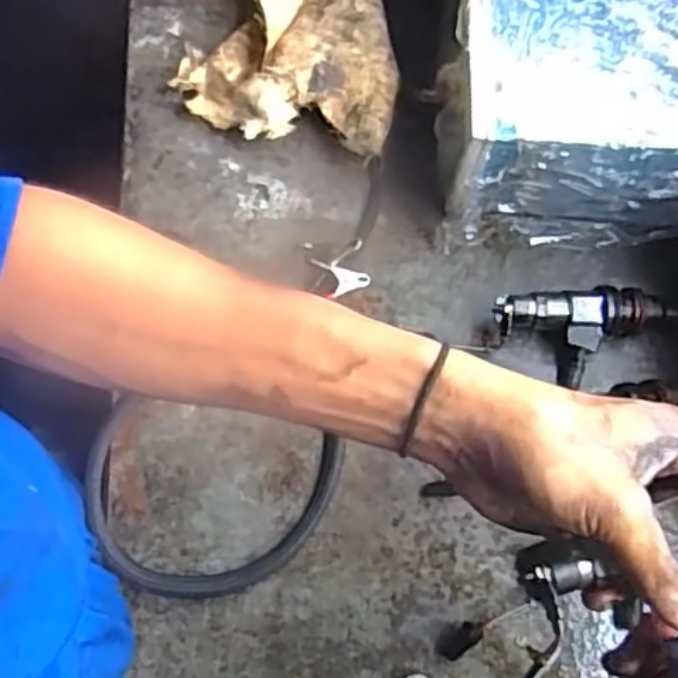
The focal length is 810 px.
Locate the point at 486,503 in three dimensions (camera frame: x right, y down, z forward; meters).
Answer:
(0.062, 0.070, 0.345)

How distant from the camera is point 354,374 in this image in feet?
1.121

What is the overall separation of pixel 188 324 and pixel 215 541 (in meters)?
0.253

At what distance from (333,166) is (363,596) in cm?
33.8

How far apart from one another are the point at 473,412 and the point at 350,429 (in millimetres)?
58

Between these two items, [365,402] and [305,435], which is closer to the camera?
[365,402]

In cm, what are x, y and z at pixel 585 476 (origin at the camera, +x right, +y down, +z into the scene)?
(9.3, 5.2, 30.6)

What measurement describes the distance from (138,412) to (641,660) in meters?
0.370

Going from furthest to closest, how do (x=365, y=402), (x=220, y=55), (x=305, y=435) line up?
1. (x=220, y=55)
2. (x=305, y=435)
3. (x=365, y=402)

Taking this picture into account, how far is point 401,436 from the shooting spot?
0.347 m

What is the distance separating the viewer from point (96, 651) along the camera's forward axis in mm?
478

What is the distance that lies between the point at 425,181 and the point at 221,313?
1.148 feet

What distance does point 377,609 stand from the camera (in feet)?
1.801

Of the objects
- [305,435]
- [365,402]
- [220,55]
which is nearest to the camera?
[365,402]

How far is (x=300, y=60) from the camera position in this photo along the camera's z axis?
647 millimetres

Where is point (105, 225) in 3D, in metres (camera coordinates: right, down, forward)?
(-0.104, -0.050, 0.360)

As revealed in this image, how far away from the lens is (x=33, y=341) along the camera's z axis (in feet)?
1.182

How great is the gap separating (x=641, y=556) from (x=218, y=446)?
0.338 metres

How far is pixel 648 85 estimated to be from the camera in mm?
563

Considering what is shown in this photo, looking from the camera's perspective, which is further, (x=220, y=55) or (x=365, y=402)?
(x=220, y=55)

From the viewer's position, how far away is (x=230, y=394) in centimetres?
36.0

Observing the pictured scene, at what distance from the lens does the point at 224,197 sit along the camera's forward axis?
651 millimetres

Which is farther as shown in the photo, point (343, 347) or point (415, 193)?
point (415, 193)
